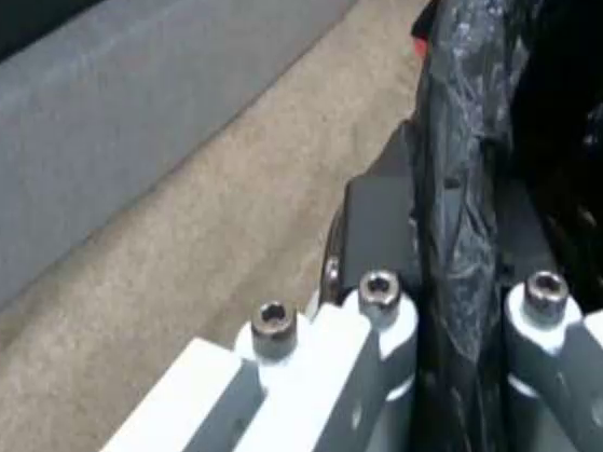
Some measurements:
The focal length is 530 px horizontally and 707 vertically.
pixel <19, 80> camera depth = 438mm
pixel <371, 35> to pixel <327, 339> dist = 826mm
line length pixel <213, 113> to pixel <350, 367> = 606mm
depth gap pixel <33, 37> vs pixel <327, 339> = 362mm
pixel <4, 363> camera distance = 516mm
